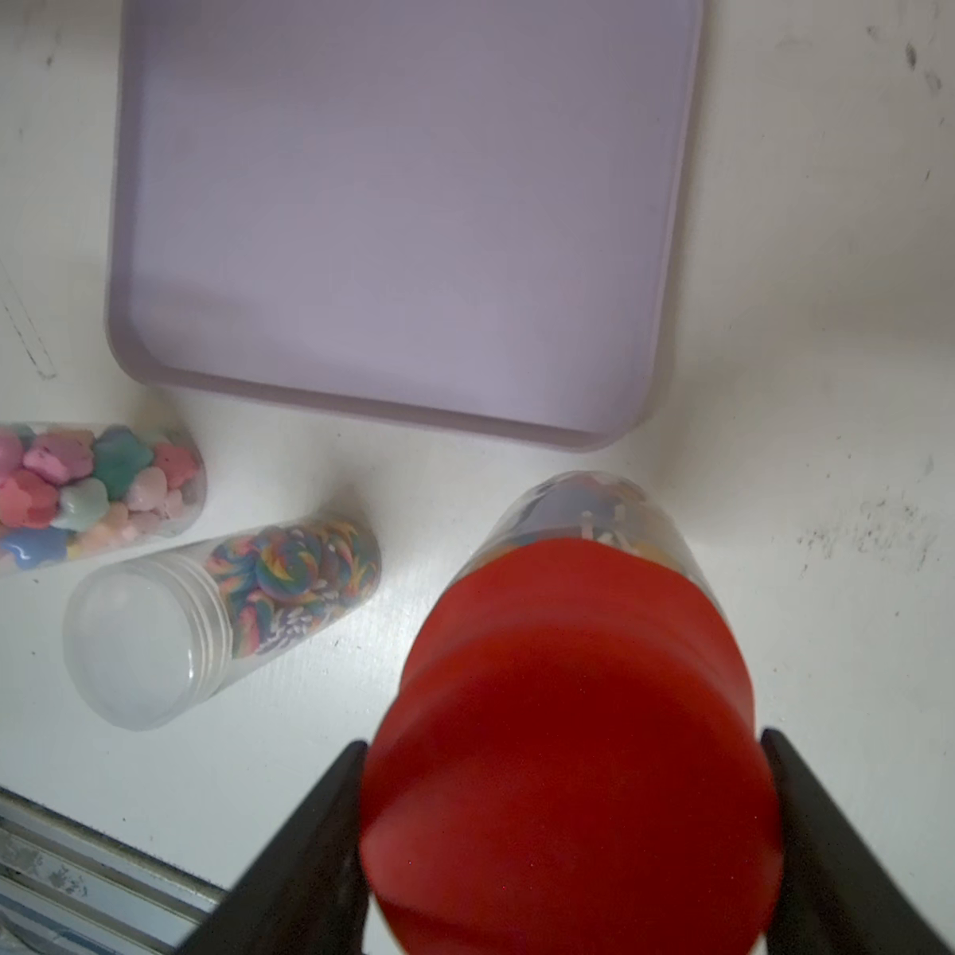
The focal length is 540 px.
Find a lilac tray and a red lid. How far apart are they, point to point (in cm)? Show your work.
Lilac tray: pixel (402, 177), depth ≈ 27.6 cm
Red lid: pixel (571, 820), depth ≈ 8.0 cm
Gap across the image ≈ 20.4 cm
Depth gap = 27.6 - 8.0 = 19.6 cm
Straight-line distance = √(gap across the image² + depth gap²) = √(20.4² + 19.6²) = 28.3 cm
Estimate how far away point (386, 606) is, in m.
0.294
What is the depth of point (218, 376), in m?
0.304
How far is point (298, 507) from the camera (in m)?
0.301
